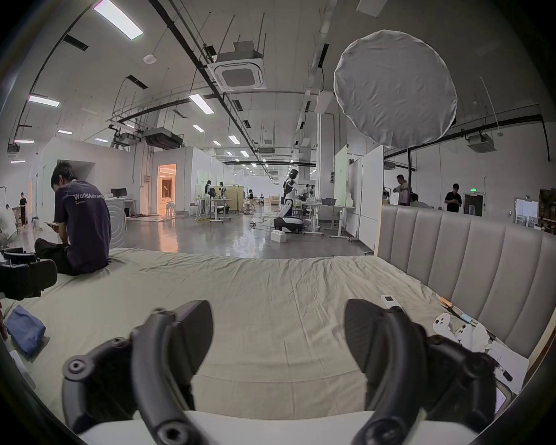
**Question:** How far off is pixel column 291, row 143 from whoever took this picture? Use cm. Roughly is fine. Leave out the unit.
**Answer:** 740

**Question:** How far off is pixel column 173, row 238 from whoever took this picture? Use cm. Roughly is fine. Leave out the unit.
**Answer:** 332

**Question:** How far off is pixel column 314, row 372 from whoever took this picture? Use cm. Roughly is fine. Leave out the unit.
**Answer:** 28

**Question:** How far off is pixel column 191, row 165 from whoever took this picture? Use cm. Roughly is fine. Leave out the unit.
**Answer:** 641

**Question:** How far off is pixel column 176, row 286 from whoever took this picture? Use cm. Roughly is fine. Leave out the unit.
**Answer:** 61

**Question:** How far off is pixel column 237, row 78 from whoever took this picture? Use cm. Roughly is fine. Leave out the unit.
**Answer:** 262

